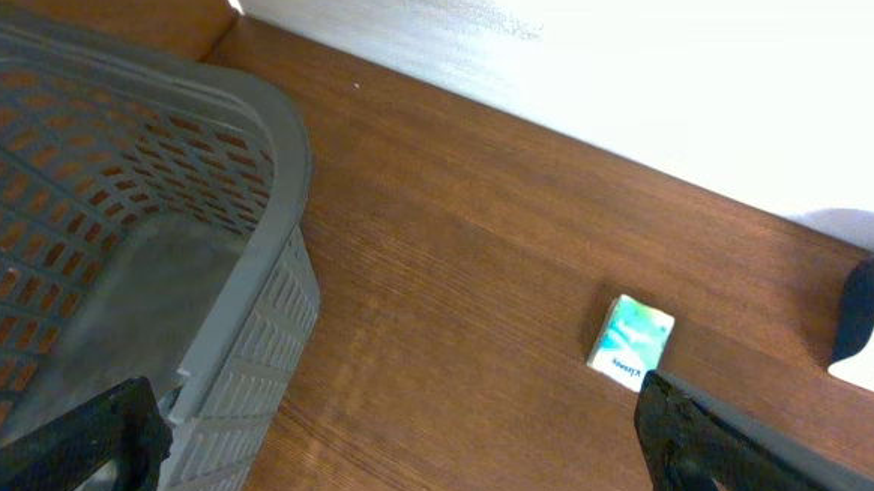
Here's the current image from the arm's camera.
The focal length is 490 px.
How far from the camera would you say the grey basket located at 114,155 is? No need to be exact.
0.43 meters
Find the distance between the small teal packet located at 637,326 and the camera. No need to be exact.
0.46 meters
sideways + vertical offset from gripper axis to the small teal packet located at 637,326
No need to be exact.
Right by 0.22 meters; down by 0.21 meters
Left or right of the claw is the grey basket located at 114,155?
Left
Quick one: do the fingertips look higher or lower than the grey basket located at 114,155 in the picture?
Lower
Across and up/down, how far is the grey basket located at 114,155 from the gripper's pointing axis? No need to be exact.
Left by 0.26 meters; down by 0.06 meters
